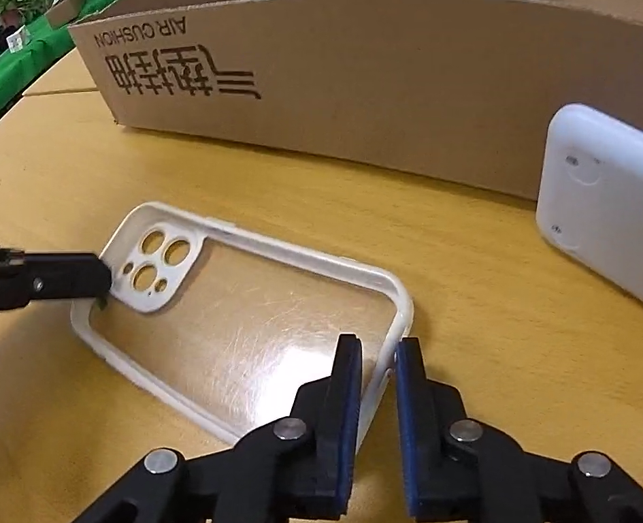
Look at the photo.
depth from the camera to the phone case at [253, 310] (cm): 16.4
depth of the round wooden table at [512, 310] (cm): 13.6
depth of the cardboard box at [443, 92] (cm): 13.5
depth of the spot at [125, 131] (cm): 28.5
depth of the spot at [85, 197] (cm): 24.9
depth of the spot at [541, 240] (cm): 14.8
